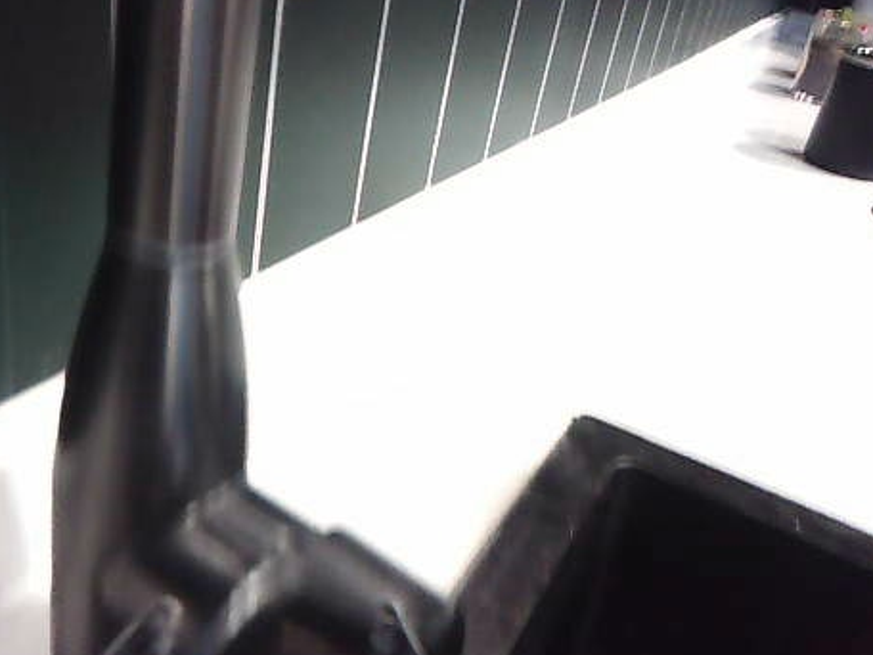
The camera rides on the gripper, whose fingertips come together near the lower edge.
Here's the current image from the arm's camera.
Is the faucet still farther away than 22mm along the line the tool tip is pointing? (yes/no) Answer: yes
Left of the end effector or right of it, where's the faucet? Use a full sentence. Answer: To center on the faucet, the arm must translate left.
